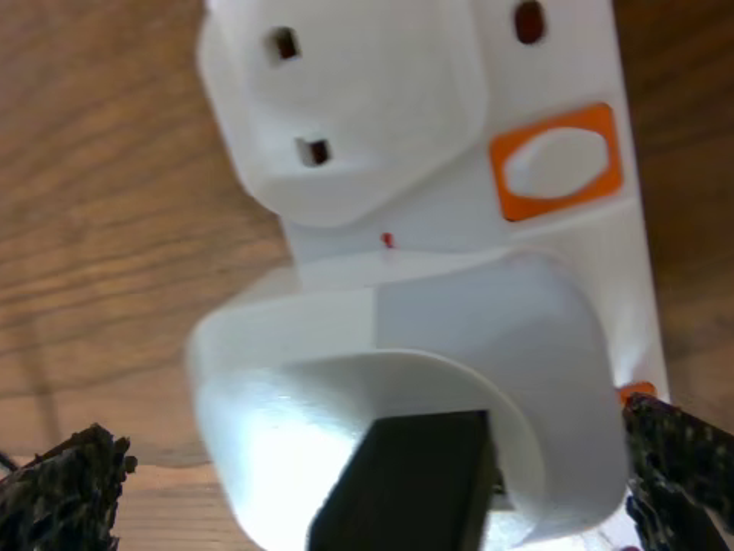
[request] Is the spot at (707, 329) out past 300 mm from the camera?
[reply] no
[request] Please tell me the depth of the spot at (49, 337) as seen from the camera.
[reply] 167 mm
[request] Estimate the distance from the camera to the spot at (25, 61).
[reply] 132 mm
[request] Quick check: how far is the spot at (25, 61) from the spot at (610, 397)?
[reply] 161 mm
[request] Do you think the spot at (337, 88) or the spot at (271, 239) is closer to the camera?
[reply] the spot at (337, 88)
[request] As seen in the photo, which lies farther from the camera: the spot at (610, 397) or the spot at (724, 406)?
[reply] the spot at (724, 406)
